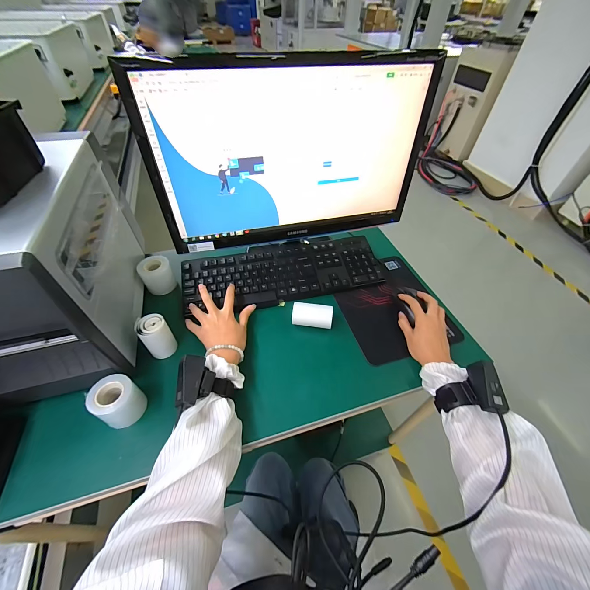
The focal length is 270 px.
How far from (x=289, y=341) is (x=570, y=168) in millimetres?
2176

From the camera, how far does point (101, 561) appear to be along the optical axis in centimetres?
24.6

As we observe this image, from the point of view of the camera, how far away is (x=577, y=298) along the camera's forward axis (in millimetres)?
1500

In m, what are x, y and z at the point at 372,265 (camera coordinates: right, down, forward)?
(0.177, -0.068, 0.625)

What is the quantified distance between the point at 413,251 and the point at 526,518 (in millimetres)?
2319

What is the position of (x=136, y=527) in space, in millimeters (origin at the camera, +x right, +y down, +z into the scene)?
(-158, 232, 274)

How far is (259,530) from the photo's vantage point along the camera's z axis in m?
0.52

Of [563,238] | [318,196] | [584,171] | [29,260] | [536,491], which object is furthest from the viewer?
[563,238]

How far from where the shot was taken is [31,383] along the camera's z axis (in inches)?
15.84

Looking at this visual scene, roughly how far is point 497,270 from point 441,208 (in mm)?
640

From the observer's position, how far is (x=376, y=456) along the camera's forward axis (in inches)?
39.72

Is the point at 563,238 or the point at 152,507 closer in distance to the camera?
the point at 152,507

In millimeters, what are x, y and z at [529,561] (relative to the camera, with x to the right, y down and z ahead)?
(220, 250, 257)

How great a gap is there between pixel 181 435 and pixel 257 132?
471mm

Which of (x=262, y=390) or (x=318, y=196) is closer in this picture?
(x=262, y=390)

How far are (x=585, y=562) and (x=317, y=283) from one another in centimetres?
48.5

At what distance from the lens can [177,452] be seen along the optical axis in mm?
335

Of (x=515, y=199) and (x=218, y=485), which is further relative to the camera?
(x=515, y=199)

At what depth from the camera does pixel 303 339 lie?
534 millimetres

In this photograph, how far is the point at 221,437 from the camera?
1.175 feet

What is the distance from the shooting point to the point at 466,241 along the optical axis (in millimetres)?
2050

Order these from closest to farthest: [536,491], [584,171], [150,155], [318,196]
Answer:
[536,491] → [150,155] → [318,196] → [584,171]

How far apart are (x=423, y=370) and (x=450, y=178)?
2437mm
